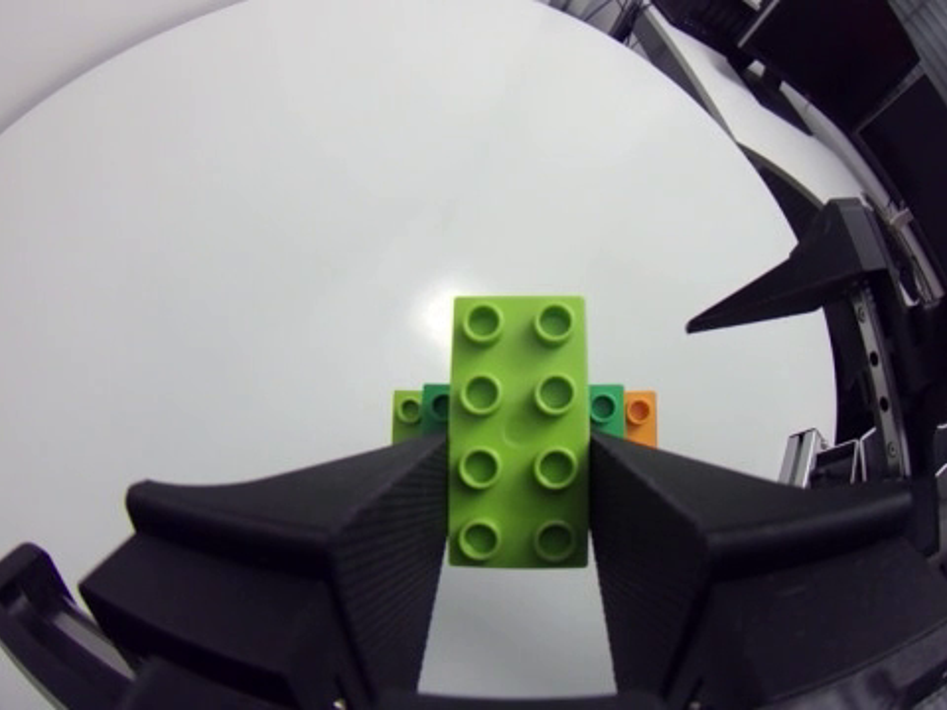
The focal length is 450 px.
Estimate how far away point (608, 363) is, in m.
0.378
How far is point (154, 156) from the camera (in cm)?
26.9
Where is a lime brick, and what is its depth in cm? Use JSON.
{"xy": [517, 428], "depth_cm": 9.4}
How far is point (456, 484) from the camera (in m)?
0.092
